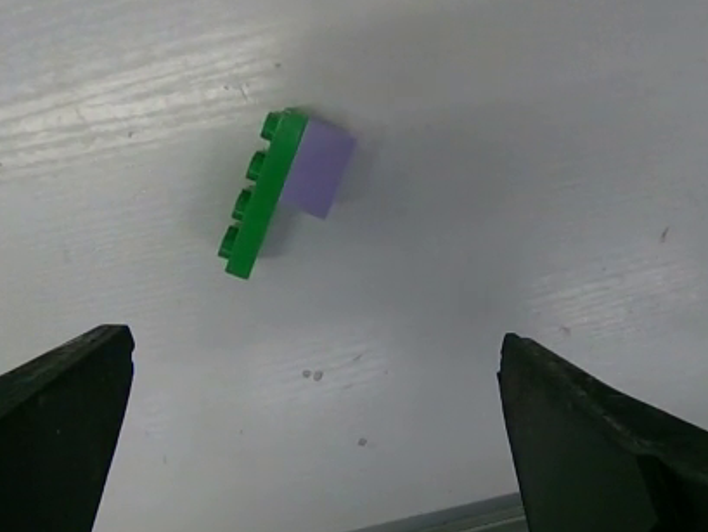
Compared with the spot at pixel column 608, row 44, is the spot at pixel column 444, row 444 closer to the camera? (Y/N)
Answer: N
What distance is the spot at pixel column 83, row 26 from the camera at? I need it in centimeters.
Answer: 25.6 centimeters
If I'm looking through this camera, how far away is the spot at pixel column 193, row 66? I need it in centimeters.
Answer: 26.3 centimeters
What's the length of the vector from the spot at pixel column 125, row 101 to the spot at pixel column 83, row 26? I need it in centimeters.
Answer: 3.1 centimeters
What's the as-the-crow-flies distance from the spot at pixel column 193, row 66 to the spot at pixel column 605, row 186? I need it in centimeters.
Answer: 17.5 centimeters
So how far is the spot at pixel column 78, row 142 from the spot at pixel column 444, row 444? I need it in centimeters.
Answer: 20.6 centimeters
Distance of the spot at pixel column 78, row 142 from camera < 10 centimeters? (Y/N)
Answer: N
